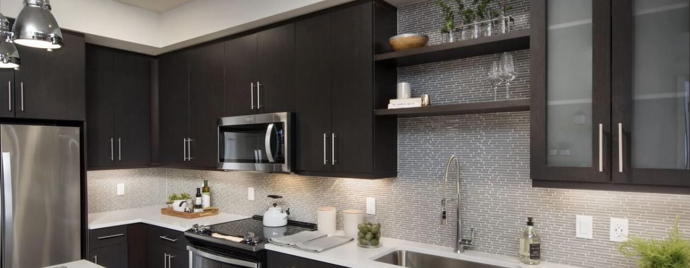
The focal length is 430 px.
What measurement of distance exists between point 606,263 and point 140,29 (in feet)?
11.7

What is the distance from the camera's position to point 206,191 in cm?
374

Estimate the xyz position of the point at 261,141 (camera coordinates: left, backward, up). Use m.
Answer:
(0.59, -2.94, -0.05)

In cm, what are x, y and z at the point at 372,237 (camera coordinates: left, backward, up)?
(-15, -253, -61)

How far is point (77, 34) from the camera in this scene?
10.0ft

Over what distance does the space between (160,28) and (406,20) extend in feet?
7.23

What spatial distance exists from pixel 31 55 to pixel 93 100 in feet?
2.00

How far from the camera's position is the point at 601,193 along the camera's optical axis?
2.14m

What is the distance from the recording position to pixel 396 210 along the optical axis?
2745 millimetres

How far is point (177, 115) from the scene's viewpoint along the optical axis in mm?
3609

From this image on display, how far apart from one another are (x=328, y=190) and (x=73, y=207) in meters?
1.86

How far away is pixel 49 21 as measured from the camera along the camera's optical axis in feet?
4.54

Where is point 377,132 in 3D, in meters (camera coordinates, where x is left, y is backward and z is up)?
(-0.18, -2.54, 0.01)

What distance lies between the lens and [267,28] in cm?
301

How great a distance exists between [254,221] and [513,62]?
215 centimetres

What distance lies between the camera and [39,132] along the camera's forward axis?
109 inches

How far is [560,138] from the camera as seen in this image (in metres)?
1.94

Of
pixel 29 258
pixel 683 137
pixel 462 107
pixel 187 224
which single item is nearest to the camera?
pixel 683 137

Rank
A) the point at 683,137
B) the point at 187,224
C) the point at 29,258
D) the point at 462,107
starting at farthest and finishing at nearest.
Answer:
the point at 187,224 > the point at 29,258 > the point at 462,107 > the point at 683,137

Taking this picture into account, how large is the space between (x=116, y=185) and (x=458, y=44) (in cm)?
324

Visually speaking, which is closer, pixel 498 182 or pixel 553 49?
pixel 553 49

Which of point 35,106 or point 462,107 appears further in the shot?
point 35,106
